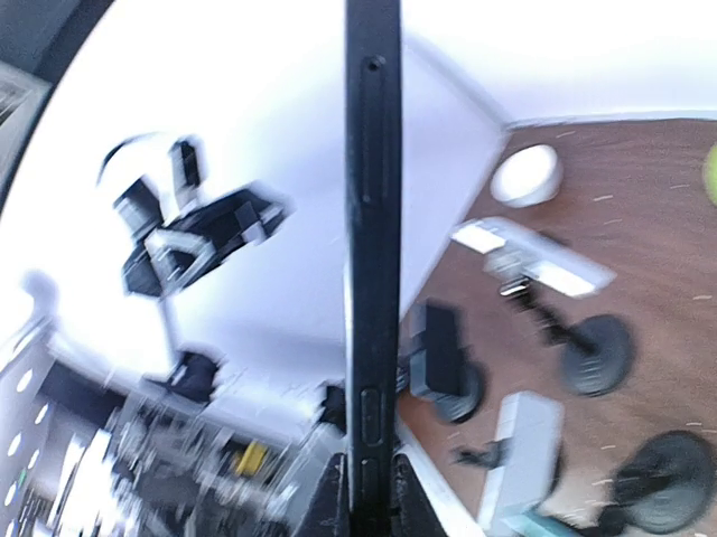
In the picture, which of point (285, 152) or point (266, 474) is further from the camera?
point (266, 474)

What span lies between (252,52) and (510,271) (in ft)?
2.274

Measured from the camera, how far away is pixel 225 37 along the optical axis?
26.03 inches

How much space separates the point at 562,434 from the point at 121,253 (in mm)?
863

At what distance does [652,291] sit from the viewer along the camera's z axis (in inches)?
15.52

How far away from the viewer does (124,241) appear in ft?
2.284

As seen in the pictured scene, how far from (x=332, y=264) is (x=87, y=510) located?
3.350 metres

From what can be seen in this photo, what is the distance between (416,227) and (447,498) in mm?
604

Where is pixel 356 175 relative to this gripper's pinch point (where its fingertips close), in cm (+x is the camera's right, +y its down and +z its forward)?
(-0.3, -6.6, -4.4)

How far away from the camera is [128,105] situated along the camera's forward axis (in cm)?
63.2

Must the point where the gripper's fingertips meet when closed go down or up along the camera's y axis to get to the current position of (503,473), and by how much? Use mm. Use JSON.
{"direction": "down", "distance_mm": 133}

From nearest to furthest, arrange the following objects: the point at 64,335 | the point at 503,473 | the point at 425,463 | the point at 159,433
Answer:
the point at 503,473 < the point at 425,463 < the point at 64,335 < the point at 159,433

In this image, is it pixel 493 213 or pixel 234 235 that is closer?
pixel 234 235

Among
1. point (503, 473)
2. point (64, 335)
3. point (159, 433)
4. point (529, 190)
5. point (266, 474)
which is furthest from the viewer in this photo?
point (159, 433)

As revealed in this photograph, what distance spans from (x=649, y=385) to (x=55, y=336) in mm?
1112

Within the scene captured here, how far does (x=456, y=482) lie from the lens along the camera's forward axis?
50.7 cm

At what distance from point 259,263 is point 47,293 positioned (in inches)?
20.43

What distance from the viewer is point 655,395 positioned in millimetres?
331

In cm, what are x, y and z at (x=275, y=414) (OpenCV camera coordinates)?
(-22.6, 37.6, 89.8)

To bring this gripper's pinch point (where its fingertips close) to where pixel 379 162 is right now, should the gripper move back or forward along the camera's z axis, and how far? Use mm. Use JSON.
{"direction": "back", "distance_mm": 45}

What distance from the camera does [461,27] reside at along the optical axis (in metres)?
0.655

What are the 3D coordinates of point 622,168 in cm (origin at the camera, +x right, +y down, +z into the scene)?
(42.9, -16.3, 51.7)

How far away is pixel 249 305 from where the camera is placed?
0.822 metres

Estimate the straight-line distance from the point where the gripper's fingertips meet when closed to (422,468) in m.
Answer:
0.573

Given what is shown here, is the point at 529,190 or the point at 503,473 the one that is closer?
the point at 503,473

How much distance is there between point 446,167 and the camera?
0.890 meters

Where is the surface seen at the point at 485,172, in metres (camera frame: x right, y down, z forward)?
(0.314, -0.242, 0.928)
